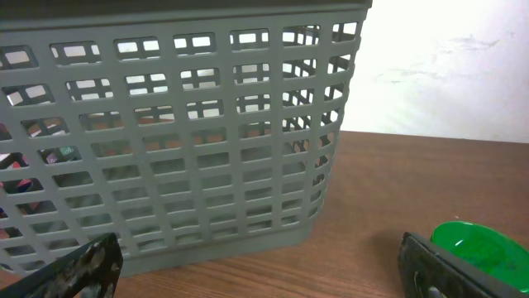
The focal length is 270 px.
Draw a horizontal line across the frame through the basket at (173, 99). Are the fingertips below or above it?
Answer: The fingertips appear below the basket at (173, 99) in the frame.
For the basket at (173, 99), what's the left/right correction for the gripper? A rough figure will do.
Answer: 6 cm left, more or less.
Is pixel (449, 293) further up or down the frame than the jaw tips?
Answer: In the frame, pixel (449, 293) appears further down.
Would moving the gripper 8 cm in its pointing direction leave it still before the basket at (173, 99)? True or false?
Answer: true
